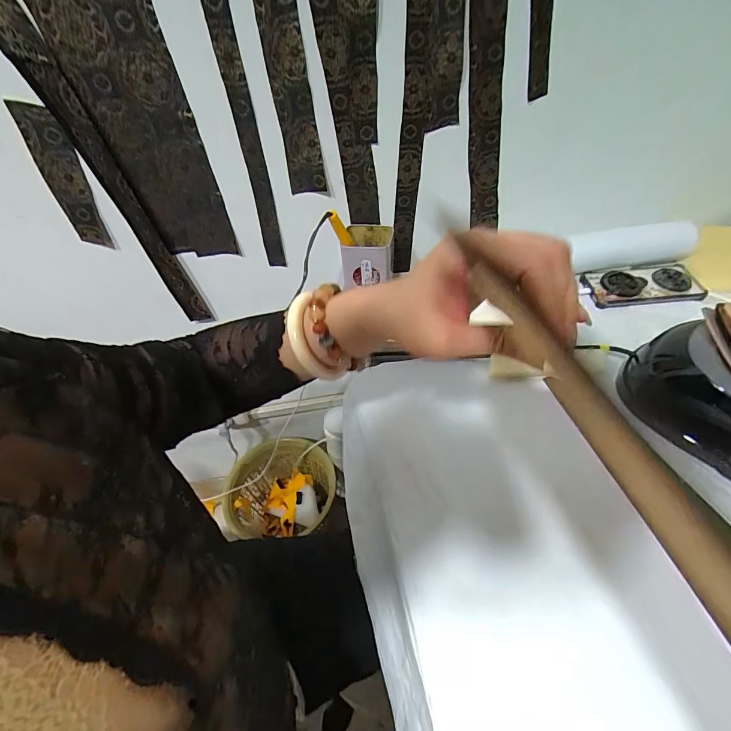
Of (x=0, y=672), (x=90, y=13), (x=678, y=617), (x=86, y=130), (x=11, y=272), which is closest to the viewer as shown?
(x=0, y=672)

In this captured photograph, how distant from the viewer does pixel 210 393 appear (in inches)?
14.08

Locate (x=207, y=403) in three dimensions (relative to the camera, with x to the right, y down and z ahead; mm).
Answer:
(-145, 35, 359)

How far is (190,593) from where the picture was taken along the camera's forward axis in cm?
23.6

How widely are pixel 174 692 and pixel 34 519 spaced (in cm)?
11.2

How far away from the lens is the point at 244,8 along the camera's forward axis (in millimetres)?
389

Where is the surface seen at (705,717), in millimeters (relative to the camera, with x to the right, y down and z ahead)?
(266, 276, 310)

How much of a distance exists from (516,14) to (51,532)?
61.5cm

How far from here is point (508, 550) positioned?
0.396 m

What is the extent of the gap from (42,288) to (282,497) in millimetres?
697

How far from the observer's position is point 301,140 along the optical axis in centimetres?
48.5

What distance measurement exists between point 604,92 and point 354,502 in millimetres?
620

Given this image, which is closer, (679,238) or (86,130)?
(86,130)

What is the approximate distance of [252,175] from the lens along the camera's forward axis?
1.713ft

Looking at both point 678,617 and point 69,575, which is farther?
point 678,617

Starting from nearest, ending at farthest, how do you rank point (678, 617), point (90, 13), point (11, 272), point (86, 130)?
point (678, 617), point (90, 13), point (86, 130), point (11, 272)

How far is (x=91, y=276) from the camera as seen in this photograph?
58.8cm

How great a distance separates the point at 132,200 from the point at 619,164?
0.702 metres

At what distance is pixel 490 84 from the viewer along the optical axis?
46.9 centimetres

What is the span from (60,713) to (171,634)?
2.36 inches

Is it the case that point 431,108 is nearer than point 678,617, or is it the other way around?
point 678,617

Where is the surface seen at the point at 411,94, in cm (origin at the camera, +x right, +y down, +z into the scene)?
(5.8, -33.8, 48.0)

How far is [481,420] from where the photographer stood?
48.6 centimetres
